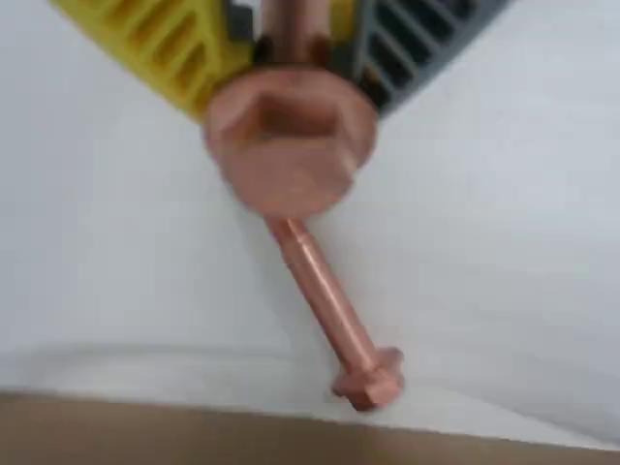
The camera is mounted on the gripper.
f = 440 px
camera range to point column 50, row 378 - 19.7 centimeters
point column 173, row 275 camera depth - 21.4 centimeters
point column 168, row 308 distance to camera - 21.2 centimeters
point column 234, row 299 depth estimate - 21.4 centimeters
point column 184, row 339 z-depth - 21.0 centimeters
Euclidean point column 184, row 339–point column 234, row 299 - 3.0 centimeters
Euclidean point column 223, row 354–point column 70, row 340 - 7.0 centimeters
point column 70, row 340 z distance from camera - 20.3 centimeters
